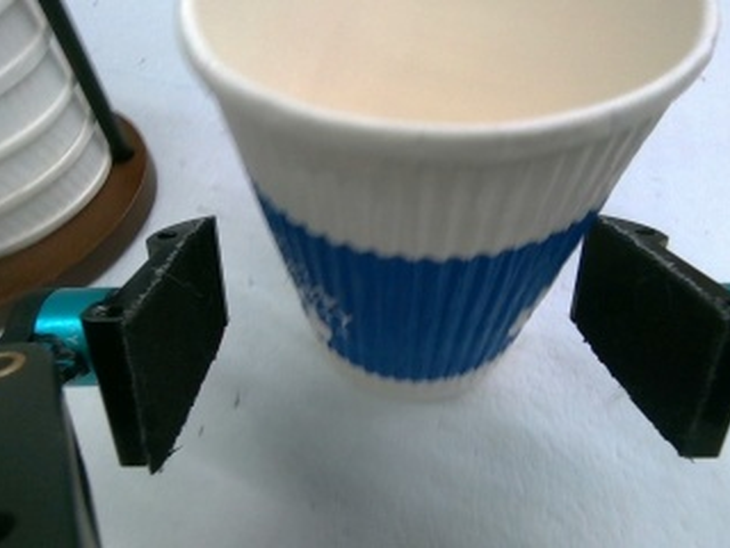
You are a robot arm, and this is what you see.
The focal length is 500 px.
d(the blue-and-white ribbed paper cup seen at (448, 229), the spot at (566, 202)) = 1.8 centimeters
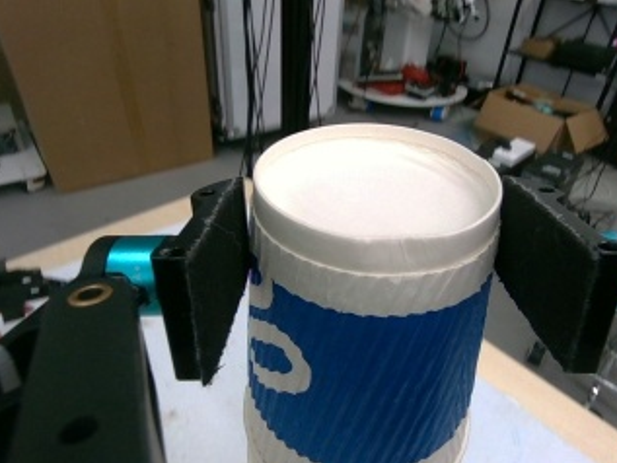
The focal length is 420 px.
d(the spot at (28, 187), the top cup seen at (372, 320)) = 230.1 centimeters
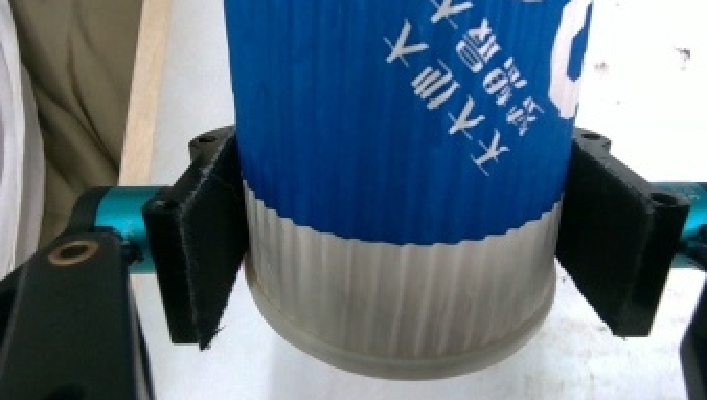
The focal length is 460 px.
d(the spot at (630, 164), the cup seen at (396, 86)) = 19.9 centimeters
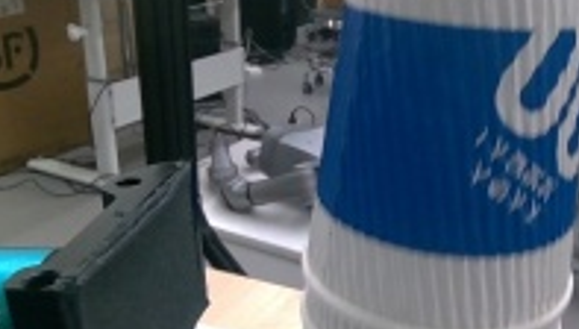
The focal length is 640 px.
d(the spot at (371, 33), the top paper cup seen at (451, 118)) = 2.6 centimeters
